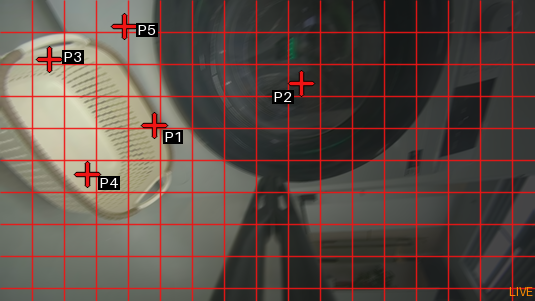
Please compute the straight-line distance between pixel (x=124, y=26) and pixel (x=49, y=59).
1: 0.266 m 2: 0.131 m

2

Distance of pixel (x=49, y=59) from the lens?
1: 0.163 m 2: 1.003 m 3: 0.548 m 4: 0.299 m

4

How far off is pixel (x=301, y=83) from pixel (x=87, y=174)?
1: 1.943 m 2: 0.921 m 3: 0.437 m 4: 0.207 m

3

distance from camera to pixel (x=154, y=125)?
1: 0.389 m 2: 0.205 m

1

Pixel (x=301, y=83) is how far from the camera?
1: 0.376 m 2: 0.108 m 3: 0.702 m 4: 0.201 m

1

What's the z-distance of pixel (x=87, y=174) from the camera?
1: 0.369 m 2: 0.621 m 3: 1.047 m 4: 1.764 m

1

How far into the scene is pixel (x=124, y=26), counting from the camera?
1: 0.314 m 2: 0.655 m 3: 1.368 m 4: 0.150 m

1

